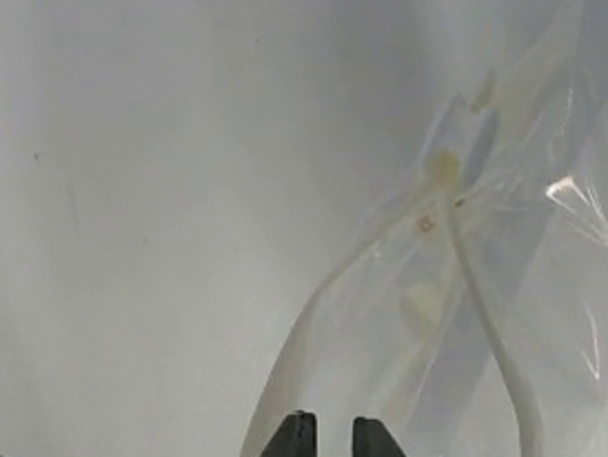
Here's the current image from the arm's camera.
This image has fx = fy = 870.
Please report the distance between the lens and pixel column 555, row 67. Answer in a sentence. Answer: Pixel column 555, row 67 sits about 0.242 metres away.
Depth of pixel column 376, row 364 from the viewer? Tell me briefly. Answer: Around 0.302 metres.
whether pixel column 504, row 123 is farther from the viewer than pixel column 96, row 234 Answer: No
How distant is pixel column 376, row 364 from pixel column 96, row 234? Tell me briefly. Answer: 0.152 metres or so.
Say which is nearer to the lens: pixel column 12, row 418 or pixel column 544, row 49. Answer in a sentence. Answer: It looks like pixel column 544, row 49 is nearer.
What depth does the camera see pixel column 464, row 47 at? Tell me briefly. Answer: 0.258 metres or so.
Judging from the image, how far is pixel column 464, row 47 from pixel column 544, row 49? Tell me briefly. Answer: Looks like 0.025 metres.
